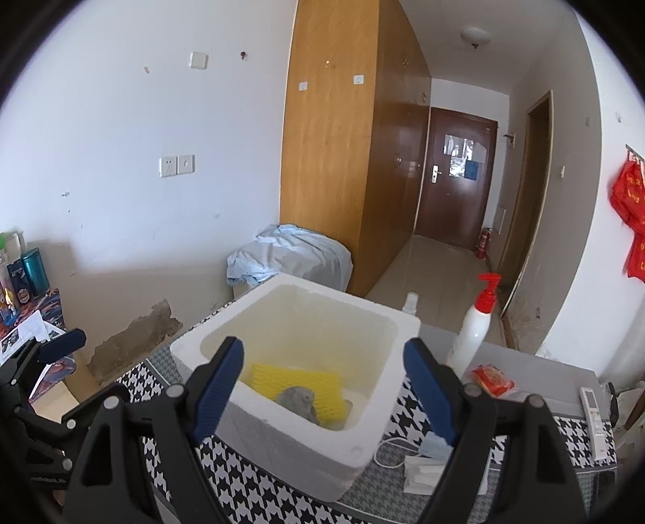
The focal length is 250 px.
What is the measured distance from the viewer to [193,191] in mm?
1001

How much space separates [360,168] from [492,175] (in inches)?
108.96

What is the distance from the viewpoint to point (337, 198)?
140.4 cm

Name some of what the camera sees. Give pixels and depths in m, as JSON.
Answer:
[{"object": "box", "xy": [297, 350], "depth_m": 0.315}]

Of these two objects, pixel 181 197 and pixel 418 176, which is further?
pixel 418 176

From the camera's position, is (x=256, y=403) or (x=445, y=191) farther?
(x=445, y=191)

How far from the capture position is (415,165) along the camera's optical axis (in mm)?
2541

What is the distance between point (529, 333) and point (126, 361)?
90.93 inches

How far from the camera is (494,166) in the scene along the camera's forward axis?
263.3 centimetres

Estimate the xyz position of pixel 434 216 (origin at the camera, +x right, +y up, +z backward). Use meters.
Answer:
(1.684, 0.871, -3.391)

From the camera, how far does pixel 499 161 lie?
2568 millimetres

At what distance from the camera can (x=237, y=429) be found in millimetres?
167

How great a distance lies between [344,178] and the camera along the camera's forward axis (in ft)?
4.367

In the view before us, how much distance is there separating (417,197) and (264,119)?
2.724 m

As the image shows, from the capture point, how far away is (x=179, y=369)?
0.177 m

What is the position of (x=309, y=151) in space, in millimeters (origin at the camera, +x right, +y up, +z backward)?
(-80, 740, -1362)

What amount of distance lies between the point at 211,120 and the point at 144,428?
126.5 centimetres

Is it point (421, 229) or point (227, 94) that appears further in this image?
point (421, 229)
